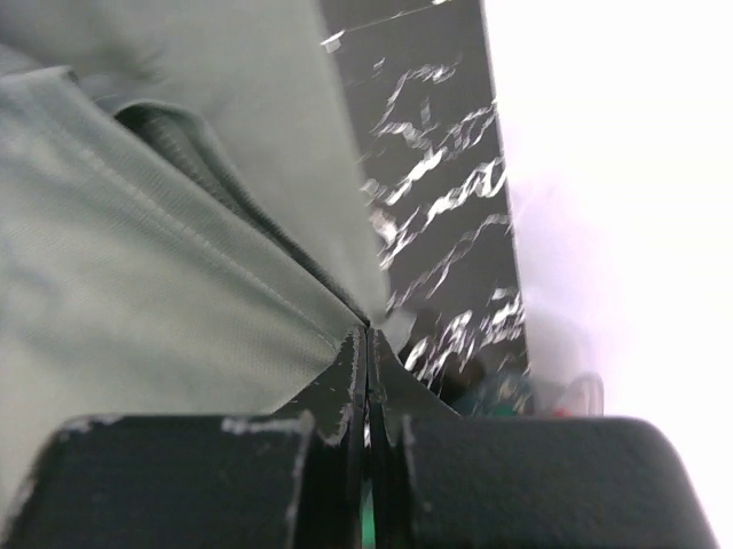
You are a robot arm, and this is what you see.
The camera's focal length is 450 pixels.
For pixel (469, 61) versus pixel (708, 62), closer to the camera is pixel (708, 62).
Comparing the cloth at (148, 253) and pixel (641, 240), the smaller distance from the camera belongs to the cloth at (148, 253).
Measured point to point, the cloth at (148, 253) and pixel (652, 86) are 28.9 centimetres apart.
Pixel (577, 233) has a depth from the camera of 34.0 centimetres.
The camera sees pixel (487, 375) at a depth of 42.1 centimetres.
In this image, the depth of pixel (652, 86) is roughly 25.1 centimetres.
